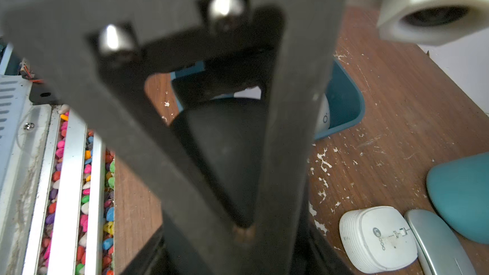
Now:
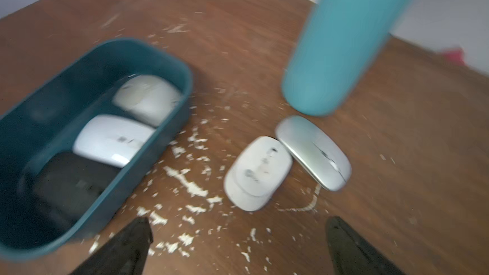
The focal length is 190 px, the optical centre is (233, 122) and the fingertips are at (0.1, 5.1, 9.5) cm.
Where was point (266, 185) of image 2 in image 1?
[389, 259]
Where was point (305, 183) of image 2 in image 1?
out of view
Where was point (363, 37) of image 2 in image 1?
out of view
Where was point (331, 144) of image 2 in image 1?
out of view
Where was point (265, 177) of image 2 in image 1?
[391, 251]
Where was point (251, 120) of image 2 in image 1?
[380, 182]
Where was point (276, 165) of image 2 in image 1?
[404, 249]
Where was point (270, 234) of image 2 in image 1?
out of view
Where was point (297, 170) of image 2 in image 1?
[414, 269]
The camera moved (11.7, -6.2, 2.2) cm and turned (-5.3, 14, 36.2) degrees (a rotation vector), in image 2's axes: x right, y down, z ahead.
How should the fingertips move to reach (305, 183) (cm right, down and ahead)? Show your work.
In image 1: out of view, so can't triangulate
Depth by eye ≈ 26.0 cm
Right of the camera ≈ 9.8 cm
Down from the camera ≈ 7.8 cm
Offset = (right, down, depth) - fingertips = (9.8, 7.8, 26.0) - (0.1, 5.1, 9.5) = (9.7, 2.7, 16.5) cm
Would the fingertips close on that exact spot? no
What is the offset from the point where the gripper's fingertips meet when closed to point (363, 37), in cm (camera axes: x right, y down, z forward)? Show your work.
In image 1: out of view, so can't triangulate
Depth by eye ≈ 19.5 cm
Right of the camera ≈ 13.4 cm
Down from the camera ≈ -8.2 cm
Offset = (right, down, depth) - fingertips = (13.4, -8.2, 19.5) - (0.1, 5.1, 9.5) = (13.3, -13.3, 10.0) cm
Would the fingertips close on that exact spot? no
